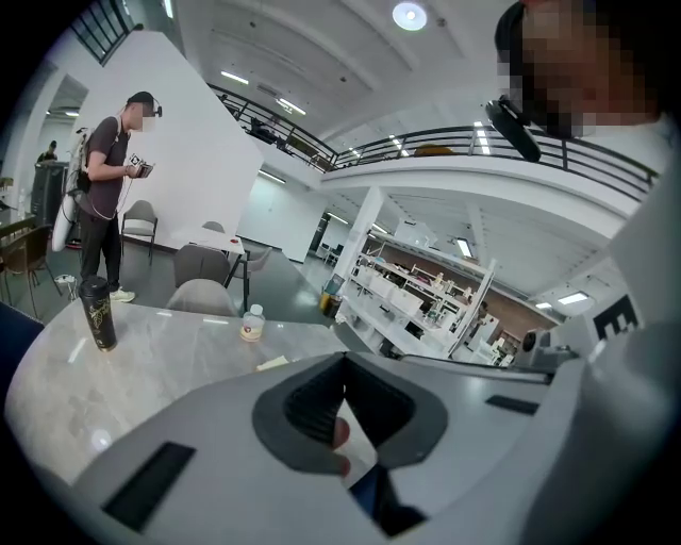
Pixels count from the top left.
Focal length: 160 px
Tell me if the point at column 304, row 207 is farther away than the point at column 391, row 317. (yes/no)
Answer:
yes
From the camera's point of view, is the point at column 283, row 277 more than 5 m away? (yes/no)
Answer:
no
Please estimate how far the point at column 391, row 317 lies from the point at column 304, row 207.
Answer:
roughly 4.71 m
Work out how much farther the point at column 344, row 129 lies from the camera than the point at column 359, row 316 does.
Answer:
roughly 1.85 m
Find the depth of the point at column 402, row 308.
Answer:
roughly 1.84 m
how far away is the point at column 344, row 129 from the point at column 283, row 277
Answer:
roughly 5.51 m
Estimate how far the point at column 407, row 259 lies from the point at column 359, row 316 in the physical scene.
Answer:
roughly 3.52 m
